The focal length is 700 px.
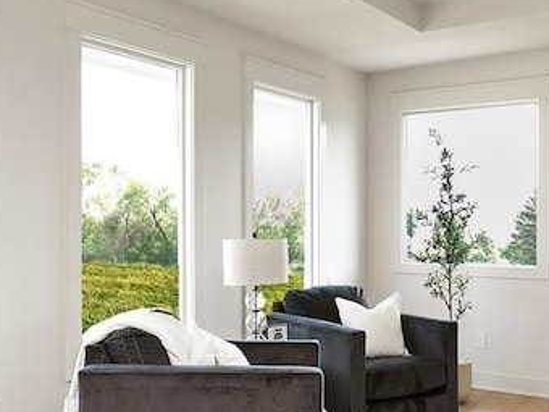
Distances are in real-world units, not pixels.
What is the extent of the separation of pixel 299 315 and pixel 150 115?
1446 mm

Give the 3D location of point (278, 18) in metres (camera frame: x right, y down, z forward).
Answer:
(0.03, -1.13, 4.31)

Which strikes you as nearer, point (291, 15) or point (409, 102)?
point (291, 15)

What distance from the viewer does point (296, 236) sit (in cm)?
510

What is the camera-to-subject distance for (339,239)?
17.8ft

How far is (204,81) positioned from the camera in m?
4.25

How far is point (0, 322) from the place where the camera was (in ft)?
10.7

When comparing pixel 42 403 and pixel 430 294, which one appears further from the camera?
pixel 430 294

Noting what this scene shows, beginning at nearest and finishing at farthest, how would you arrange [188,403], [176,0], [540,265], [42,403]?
1. [188,403]
2. [42,403]
3. [176,0]
4. [540,265]

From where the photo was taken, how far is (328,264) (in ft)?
17.4

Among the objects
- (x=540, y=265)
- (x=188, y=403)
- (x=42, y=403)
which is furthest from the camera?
(x=540, y=265)

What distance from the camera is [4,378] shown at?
326 centimetres

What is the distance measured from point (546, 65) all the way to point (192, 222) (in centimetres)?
273

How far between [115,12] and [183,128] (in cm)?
75

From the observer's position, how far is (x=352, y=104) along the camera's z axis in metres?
5.61

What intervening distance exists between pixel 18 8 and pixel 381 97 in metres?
3.10

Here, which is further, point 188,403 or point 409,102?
point 409,102

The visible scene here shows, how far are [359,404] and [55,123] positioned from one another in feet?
6.71

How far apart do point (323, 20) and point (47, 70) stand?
1677mm

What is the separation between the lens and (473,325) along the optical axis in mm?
5164

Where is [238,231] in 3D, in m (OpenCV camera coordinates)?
(-0.22, 0.16, 4.44)

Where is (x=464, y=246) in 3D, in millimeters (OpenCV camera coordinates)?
(1430, 303, 5168)

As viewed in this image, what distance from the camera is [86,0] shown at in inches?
143
